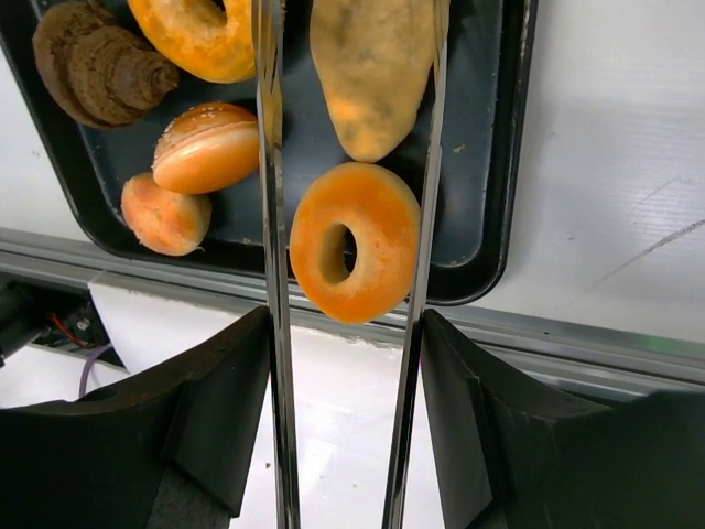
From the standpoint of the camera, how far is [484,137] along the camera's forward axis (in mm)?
237

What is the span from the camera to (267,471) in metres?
0.494

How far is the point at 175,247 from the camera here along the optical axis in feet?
1.040

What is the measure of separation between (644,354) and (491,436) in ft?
0.860

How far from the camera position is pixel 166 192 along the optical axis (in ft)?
0.978

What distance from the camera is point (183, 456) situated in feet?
0.250

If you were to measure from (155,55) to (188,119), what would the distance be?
0.125 ft

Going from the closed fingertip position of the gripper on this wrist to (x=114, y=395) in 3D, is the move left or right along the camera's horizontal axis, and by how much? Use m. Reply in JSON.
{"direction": "left", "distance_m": 0.037}

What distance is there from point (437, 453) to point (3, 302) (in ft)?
1.671

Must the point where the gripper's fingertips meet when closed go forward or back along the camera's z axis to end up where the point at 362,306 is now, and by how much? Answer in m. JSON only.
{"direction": "forward", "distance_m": 0.102}

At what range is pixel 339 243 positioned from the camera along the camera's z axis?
0.259 metres

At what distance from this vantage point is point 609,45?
0.650 feet

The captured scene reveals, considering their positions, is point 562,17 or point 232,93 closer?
point 562,17

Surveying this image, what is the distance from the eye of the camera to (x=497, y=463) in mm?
64

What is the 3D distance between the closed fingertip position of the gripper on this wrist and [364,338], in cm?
19.3

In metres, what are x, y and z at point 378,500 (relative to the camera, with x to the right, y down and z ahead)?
(0.017, 0.252, 0.453)

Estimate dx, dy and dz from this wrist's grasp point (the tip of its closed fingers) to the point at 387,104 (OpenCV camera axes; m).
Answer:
(0.018, -0.098, 0.068)

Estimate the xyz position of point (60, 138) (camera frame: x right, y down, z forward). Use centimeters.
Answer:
(-23.2, -9.5, 32.8)

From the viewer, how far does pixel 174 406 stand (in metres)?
0.074

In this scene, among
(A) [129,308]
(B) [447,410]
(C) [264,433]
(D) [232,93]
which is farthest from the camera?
(C) [264,433]

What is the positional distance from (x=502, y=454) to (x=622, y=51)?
211 mm

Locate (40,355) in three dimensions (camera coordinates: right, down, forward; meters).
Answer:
(-0.415, 0.121, 0.550)

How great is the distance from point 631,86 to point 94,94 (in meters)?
0.289

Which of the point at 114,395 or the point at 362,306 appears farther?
the point at 362,306

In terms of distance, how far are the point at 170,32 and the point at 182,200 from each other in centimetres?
10.9

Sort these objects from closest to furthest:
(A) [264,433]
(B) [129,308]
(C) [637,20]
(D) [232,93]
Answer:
(C) [637,20] → (D) [232,93] → (B) [129,308] → (A) [264,433]

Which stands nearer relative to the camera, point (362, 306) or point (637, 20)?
point (637, 20)
